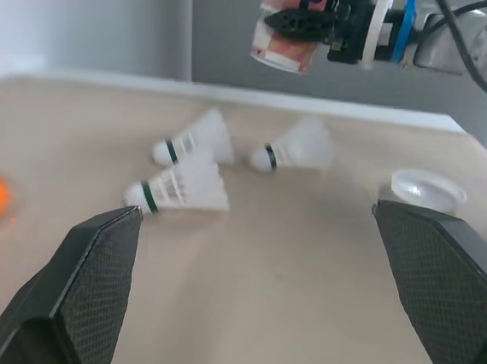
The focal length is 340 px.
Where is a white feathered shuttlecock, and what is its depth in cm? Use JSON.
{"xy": [192, 185], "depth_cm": 26.5}
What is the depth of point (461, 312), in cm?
6.3
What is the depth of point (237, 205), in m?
0.296
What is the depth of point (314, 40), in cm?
31.0
